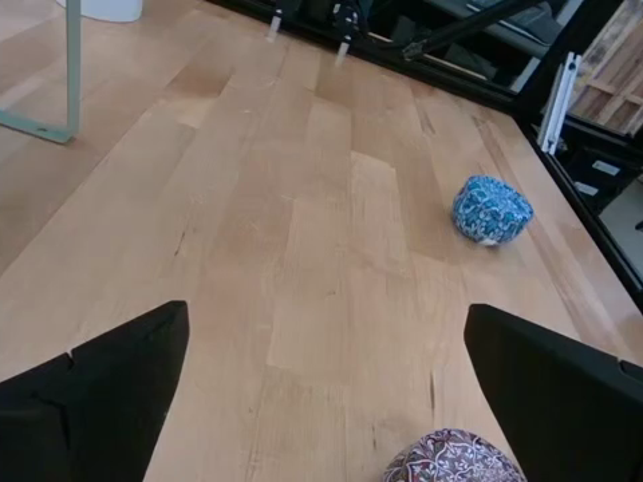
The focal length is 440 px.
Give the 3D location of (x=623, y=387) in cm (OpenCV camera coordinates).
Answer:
(4.4, 2.2, 6.7)

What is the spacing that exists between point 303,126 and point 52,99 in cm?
22.9

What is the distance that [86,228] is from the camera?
9.71 inches

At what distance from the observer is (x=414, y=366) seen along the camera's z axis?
267mm

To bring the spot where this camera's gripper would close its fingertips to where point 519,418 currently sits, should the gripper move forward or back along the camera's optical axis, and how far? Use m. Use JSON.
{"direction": "back", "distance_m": 0.021}

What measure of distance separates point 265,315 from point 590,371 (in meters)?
0.197

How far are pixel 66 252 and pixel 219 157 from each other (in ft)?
0.506

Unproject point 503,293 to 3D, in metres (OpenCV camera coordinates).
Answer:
(0.144, 0.042, 0.359)

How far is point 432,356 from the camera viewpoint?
0.913 ft

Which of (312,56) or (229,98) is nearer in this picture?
(229,98)

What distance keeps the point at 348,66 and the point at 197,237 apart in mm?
464

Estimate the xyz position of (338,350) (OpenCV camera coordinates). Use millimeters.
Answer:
(9, 64, 254)

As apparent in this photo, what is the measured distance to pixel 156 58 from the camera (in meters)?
0.442

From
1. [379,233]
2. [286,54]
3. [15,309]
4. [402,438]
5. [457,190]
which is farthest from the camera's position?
[286,54]

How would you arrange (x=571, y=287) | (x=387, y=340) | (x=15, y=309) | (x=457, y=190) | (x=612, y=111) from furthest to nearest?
1. (x=612, y=111)
2. (x=457, y=190)
3. (x=571, y=287)
4. (x=387, y=340)
5. (x=15, y=309)

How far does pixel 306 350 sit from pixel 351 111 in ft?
1.151

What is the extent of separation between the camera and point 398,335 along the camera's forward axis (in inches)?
11.06

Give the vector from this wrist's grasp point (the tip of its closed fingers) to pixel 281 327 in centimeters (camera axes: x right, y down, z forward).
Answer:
(-2.4, 3.0, 14.0)

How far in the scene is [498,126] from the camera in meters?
0.685

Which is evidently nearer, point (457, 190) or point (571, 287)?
point (571, 287)

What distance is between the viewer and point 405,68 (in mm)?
707

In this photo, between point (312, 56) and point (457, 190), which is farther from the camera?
point (312, 56)

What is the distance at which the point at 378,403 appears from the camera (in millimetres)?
237

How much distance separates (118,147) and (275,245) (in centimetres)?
14.1

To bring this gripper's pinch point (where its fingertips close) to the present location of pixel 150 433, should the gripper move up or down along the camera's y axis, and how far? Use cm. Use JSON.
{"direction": "down", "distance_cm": 1.9}

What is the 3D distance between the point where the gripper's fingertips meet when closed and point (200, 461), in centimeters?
11.6

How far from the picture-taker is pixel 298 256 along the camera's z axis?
11.78 inches
